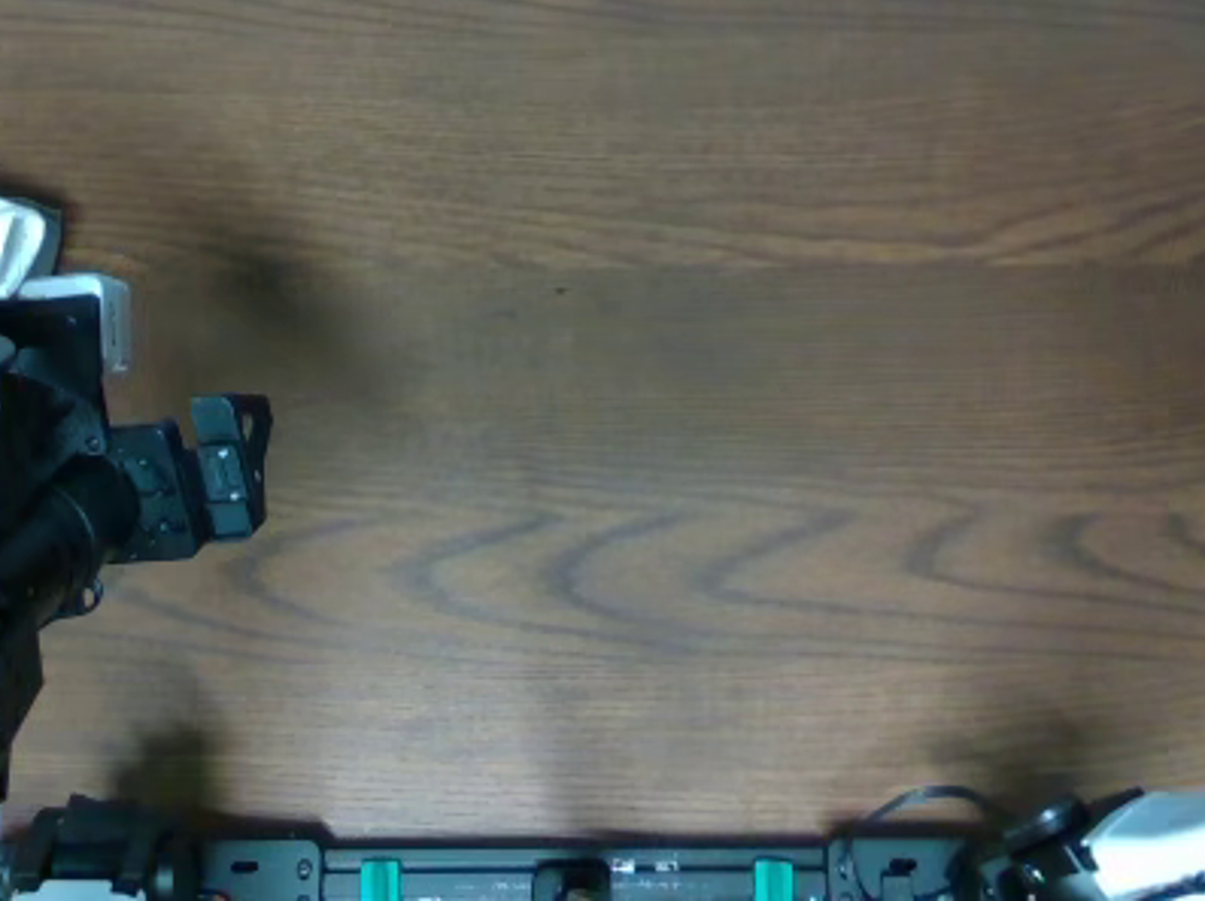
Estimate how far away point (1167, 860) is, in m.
0.631
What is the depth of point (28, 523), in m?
0.546
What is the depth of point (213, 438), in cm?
61.8
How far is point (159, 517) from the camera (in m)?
0.608
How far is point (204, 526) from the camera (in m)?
0.617
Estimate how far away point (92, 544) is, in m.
0.573
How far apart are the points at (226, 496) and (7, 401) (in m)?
0.136
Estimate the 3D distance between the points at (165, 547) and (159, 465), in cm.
4.0
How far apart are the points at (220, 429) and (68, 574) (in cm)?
9.5
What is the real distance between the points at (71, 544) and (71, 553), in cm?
0.4
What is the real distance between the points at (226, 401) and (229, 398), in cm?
0.2
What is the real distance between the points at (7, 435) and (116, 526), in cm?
9.6
